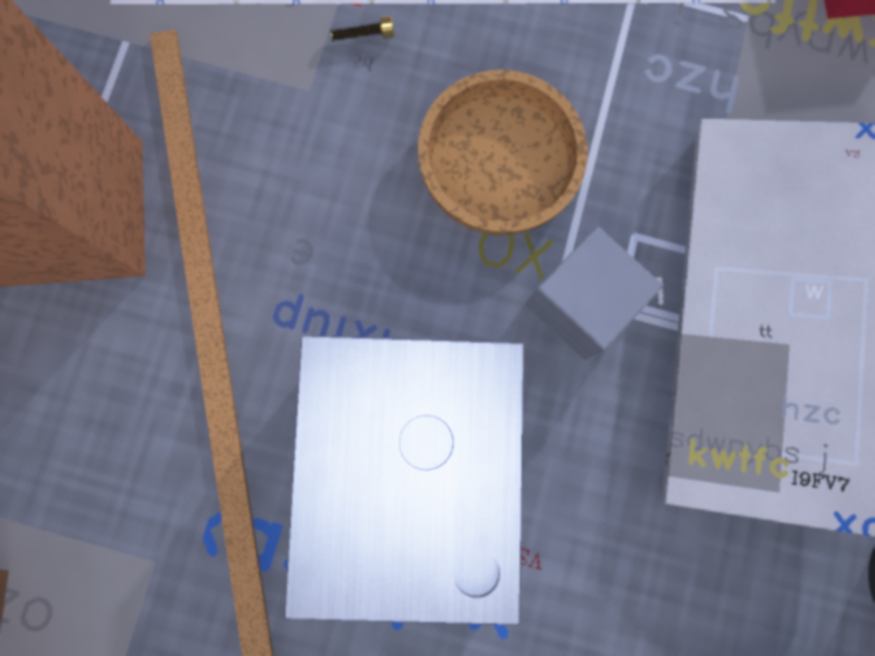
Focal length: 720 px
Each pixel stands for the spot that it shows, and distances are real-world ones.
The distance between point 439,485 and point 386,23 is 198 mm.
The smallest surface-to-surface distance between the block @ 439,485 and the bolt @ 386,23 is 136 mm.
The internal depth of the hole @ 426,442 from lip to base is 12 mm.
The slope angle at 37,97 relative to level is 90 deg.
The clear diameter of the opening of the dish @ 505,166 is 61 mm.
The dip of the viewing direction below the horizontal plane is 81 deg.
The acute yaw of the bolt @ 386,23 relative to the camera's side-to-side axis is 10 deg.
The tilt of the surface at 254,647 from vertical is 90 deg.
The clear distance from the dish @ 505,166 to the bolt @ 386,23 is 38 mm.
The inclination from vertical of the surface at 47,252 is 0 deg.
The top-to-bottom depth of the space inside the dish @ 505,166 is 12 mm.
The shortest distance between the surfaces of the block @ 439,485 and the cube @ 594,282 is 23 mm.
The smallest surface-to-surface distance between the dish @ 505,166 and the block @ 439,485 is 50 mm.
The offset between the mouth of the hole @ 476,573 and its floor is 4 mm.
